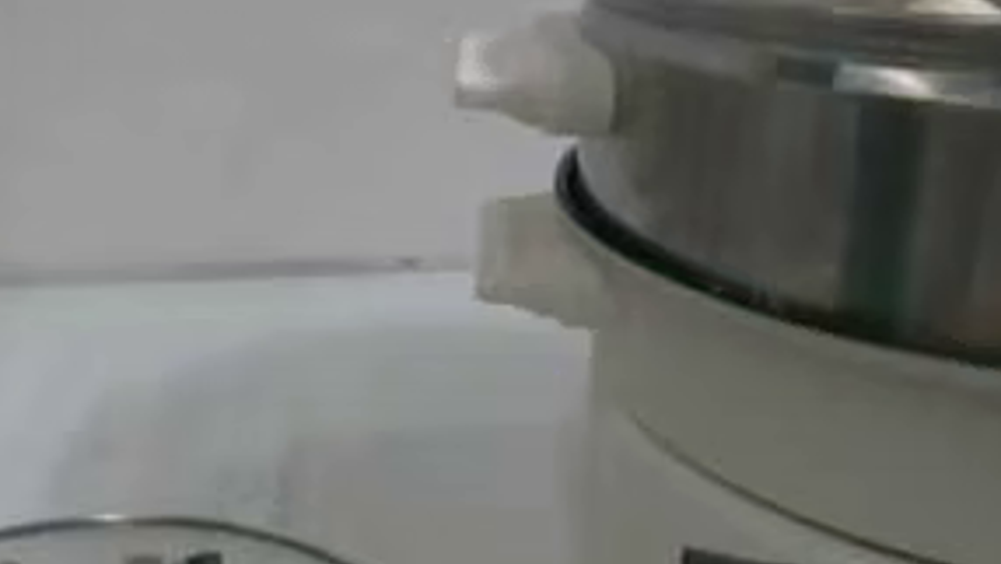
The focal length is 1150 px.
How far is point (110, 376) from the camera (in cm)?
60.3
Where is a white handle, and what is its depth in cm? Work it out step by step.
Location: (537, 78)
Edges: (456, 75), (614, 75)
Size in pixels = 614 - 456 = 158 px
Actual size ≈ 4.7 cm
Depth = focal length · actual size / size in pixels = 1150 · 4.7 / 158 = 34.2 cm
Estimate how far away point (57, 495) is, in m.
0.498
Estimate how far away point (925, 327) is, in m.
0.250
